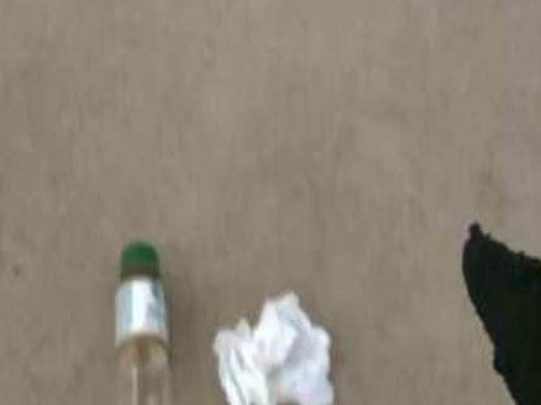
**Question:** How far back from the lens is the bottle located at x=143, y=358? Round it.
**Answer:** 54 centimeters

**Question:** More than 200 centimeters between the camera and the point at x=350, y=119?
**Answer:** no

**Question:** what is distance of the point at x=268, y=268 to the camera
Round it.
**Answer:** 66 centimeters

